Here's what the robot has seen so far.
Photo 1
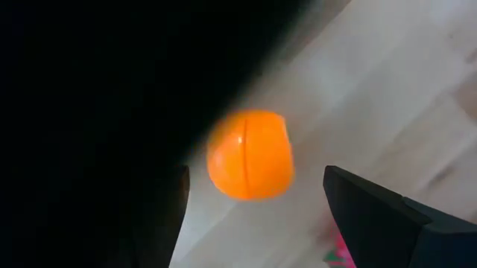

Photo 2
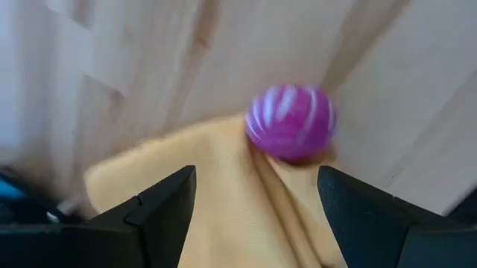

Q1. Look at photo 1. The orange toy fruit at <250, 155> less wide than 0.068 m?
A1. Yes

